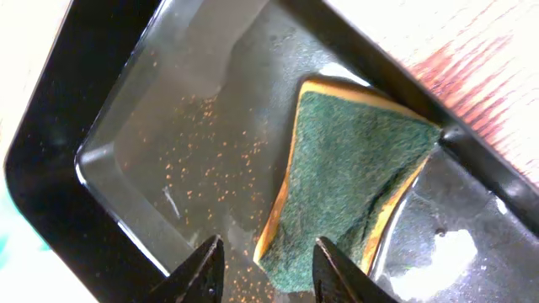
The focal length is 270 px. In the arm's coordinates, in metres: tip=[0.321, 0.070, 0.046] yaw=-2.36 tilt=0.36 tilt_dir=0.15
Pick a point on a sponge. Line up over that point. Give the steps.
Sponge: at (376, 167)
Spot straight below the gripper: (296, 195)
Error right in the image ≈ 0.034 m
Error up in the image ≈ 0.028 m
Image right, in the arm's axes = (cos(yaw), sin(yaw)) = (cos(-2.36), sin(-2.36)) = (-0.710, -0.704)
Image up, in the arm's axes = (-sin(yaw), cos(yaw)) = (0.704, -0.710)
Move = error right * image right + error up * image up = 0.034 * (-0.710, -0.704) + 0.028 * (0.704, -0.710) = (-0.004, -0.044) m
Target = tip + move = (0.321, 0.070) + (-0.004, -0.044) = (0.317, 0.026) m
Distance to move = sqrt((-0.004)^2 + (-0.044)^2) = 0.044 m
Lined up before the move (within 0.02 m)? 0.044 >= 0.02, so no
